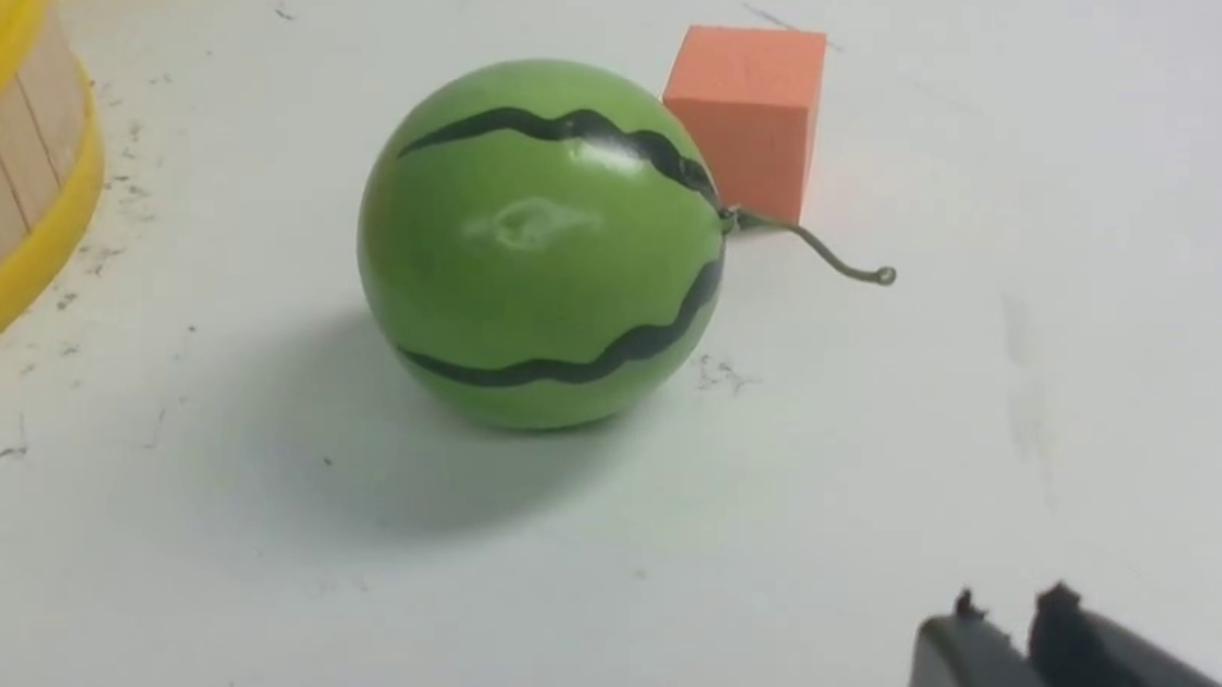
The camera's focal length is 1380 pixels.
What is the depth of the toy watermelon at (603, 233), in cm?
27.0
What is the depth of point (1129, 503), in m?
0.267
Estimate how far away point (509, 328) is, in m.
0.256
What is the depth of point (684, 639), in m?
0.257
